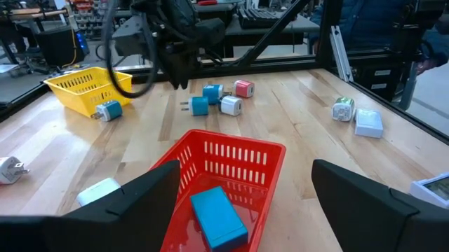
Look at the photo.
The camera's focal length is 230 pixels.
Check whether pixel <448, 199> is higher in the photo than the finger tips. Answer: no
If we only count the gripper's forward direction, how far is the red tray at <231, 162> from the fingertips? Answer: 5.3 in
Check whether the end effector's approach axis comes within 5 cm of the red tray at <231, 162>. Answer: no
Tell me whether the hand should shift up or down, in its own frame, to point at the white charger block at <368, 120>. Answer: down
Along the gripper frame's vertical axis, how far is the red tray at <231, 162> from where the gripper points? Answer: 2.8 in down
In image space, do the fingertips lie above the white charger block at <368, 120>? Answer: no
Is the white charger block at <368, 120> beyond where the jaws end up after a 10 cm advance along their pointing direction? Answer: yes
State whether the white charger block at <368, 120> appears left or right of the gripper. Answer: right
